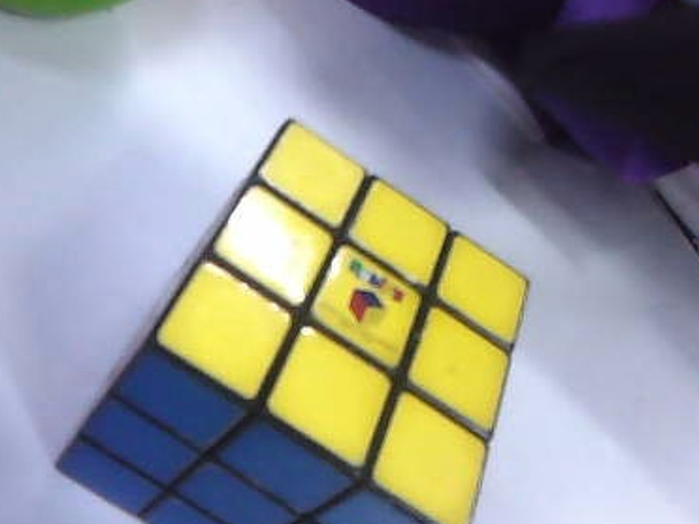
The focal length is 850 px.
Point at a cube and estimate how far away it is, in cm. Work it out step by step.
Location: (300, 417)
Endpoints: (176, 294), (475, 494)
Size in the image = sqrt((475 - 176)^2 + (494 - 294)^2) = 360 px
Physical size: about 5.4 cm
Distance from the camera = focal length * physical size / size in the image = 850 * 5.4 / 360 = 12.8 cm
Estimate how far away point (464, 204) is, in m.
0.247
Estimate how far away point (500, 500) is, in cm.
19.9
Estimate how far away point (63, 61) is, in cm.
20.9
